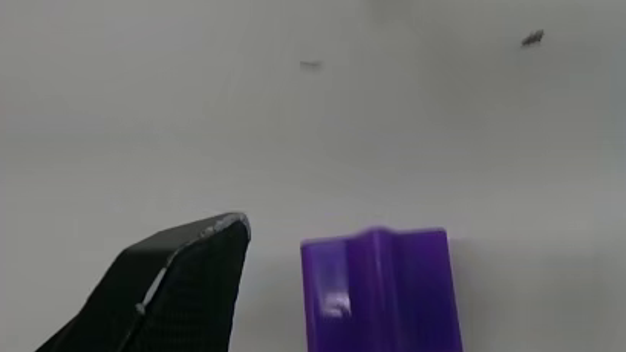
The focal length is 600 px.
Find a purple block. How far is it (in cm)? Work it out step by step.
Position in the image: (378, 296)
Endpoints: (305, 307), (454, 292)
Apparent size = √((454 - 305)² + (307 - 292)²) = 150 px
Actual size ≈ 3.0 cm
Distance = focal length · actual size / apparent size = 600 · 3.0 / 150 = 12.0 cm
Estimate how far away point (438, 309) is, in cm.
12.1
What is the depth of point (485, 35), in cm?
17.7
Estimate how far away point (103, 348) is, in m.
0.061
